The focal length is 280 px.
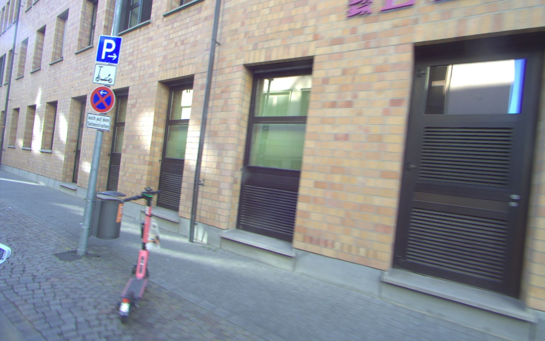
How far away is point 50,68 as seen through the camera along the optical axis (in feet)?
41.2

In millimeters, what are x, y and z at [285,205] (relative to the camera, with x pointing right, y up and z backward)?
(223, -495, -5235)

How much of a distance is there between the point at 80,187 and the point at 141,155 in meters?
4.00

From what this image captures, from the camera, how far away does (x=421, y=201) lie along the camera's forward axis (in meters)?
4.12

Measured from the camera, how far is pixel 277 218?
17.3 feet

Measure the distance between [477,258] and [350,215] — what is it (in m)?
1.71

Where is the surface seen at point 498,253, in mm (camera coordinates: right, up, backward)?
(2919, -944, -3636)

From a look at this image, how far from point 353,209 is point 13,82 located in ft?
70.4

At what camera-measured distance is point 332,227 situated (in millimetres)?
4363

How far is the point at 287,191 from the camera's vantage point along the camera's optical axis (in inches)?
205

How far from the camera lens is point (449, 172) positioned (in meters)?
4.00

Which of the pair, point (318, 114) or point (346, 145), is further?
point (318, 114)

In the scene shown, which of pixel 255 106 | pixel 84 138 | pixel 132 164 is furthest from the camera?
pixel 84 138

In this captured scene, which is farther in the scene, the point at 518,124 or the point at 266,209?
the point at 266,209

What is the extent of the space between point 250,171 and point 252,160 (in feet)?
1.22

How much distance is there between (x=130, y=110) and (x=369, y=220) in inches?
281

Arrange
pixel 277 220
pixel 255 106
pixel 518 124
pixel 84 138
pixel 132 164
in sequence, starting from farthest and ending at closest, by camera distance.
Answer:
pixel 84 138 > pixel 132 164 > pixel 255 106 > pixel 277 220 > pixel 518 124

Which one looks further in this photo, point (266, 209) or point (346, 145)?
point (266, 209)

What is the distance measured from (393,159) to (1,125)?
23.9m

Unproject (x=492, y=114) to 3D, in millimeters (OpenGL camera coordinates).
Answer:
(2934, 814, -3748)

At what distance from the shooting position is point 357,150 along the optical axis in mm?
4262

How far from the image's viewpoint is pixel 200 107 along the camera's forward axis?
614 cm

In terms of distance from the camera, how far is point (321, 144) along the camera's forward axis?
453 cm
